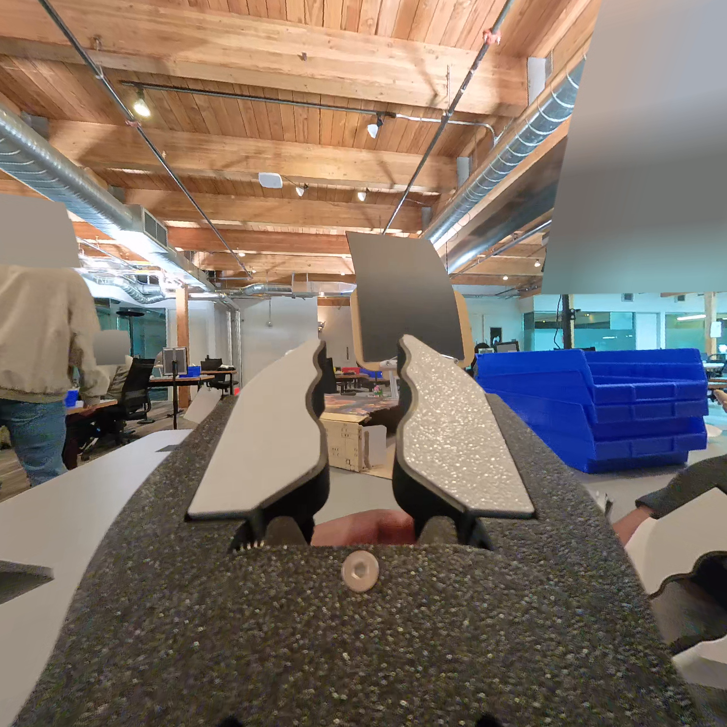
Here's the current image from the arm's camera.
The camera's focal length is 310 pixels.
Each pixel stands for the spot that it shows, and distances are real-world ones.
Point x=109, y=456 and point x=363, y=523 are 0.59 metres apart.
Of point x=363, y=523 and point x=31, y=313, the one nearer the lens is point x=363, y=523.
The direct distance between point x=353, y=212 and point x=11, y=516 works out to 5.14 metres.
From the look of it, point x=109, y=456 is 0.56 metres from the camera.
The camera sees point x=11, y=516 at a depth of 0.35 metres.
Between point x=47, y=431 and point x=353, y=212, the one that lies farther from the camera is point x=353, y=212.
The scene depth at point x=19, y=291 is 1.22 metres.
